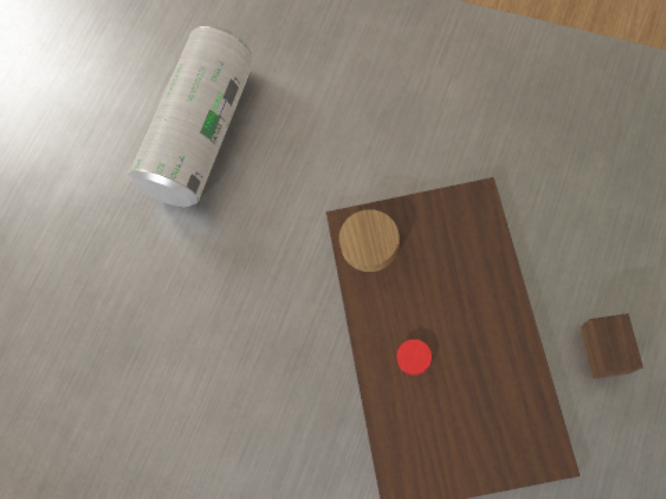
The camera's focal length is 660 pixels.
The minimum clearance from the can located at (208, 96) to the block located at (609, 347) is 28.7cm.
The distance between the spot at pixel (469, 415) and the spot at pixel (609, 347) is 10.0cm.
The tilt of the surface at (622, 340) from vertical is 90°.
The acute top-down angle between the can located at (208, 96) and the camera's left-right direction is 73°.
